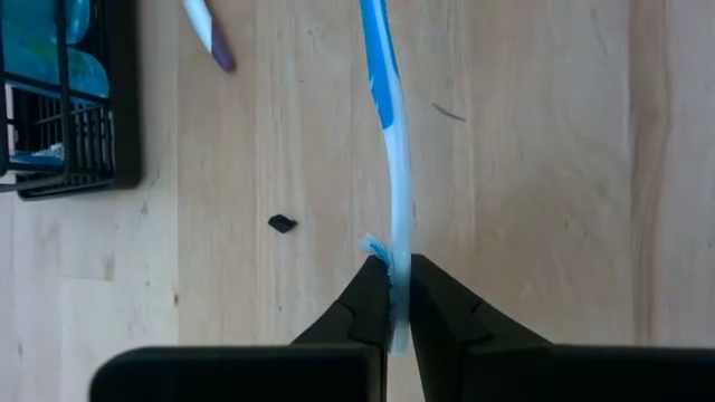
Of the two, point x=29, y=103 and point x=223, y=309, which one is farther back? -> point x=29, y=103
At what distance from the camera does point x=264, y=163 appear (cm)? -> roughly 15.9 cm
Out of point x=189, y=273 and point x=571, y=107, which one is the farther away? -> point x=189, y=273
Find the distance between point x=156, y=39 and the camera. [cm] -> roughly 18.3 cm
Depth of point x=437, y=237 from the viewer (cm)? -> roughly 13.1 cm
